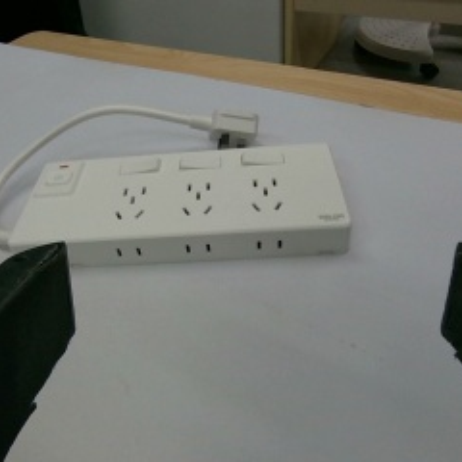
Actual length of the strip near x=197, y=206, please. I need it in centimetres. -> About 20.9 cm.
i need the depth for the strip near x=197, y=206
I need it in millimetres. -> About 267 mm.
